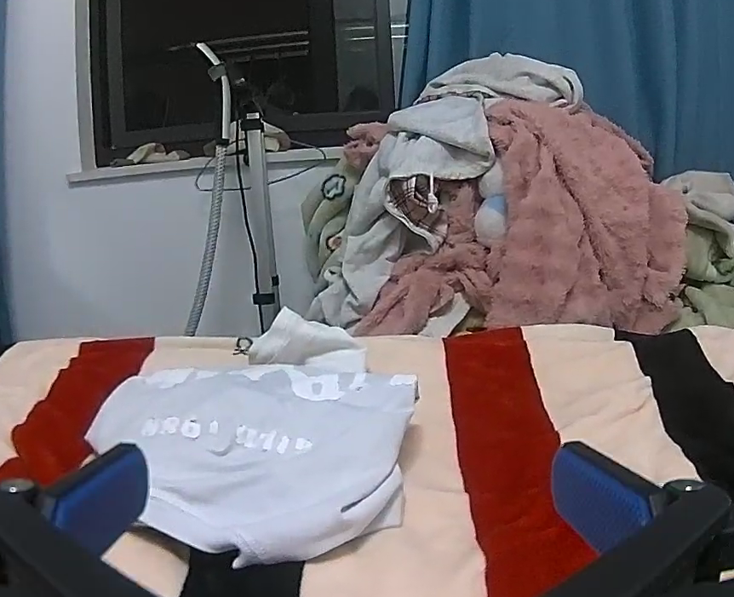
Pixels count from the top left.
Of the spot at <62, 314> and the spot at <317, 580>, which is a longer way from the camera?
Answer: the spot at <62, 314>
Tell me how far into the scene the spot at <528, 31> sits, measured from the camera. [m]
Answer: about 1.59 meters
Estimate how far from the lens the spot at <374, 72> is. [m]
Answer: about 1.82 meters
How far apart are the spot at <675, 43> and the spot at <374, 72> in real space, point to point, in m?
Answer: about 0.91 meters
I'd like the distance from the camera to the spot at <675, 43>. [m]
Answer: about 1.58 meters
